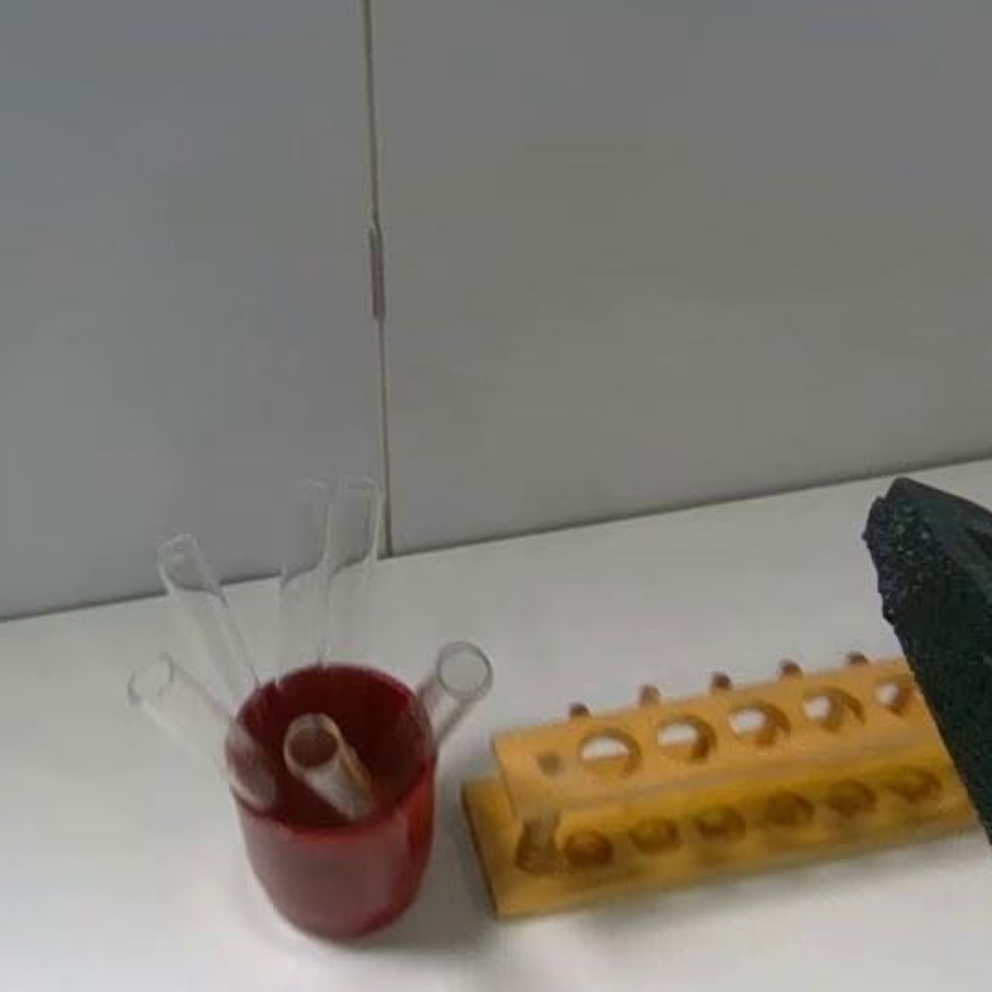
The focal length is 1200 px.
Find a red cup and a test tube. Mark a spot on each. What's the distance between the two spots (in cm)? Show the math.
Red cup: pixel (337, 865), depth ≈ 44.6 cm
Test tube: pixel (189, 584), depth ≈ 63.8 cm
Offset in the image plane ≈ 12.6 cm
Depth offset = 63.8 - 44.6 = 19.2 cm
Total distance = sqrt(offset in the image plane^2 + depth offset^2) = sqrt(12.6^2 + 19.2^2) = 23.0 cm
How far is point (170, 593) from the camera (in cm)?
62.8
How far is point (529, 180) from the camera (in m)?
0.505
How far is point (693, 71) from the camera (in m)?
0.481
